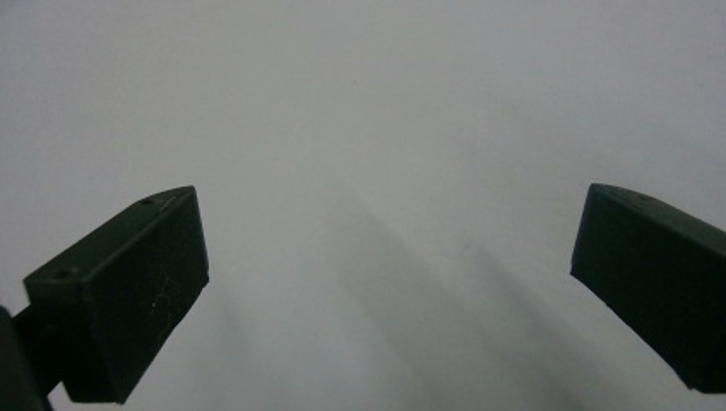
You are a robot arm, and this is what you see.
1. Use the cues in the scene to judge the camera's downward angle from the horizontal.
roughly 61°
